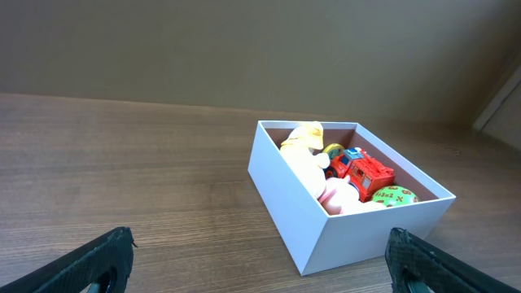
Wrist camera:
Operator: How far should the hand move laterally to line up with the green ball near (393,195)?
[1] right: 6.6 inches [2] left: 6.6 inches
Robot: 1
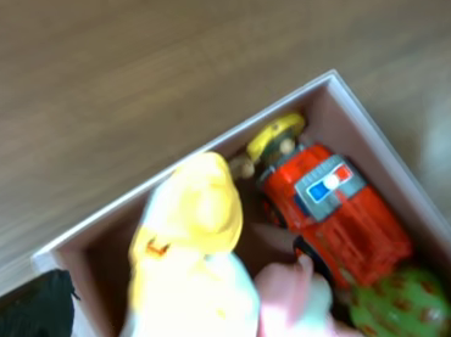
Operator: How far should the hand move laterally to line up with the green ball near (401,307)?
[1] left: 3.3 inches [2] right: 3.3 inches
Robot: 2
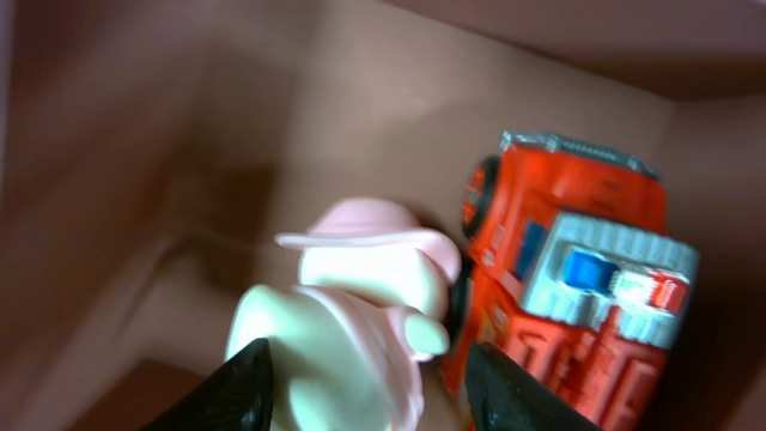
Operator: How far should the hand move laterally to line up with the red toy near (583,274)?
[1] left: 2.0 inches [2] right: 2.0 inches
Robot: 2
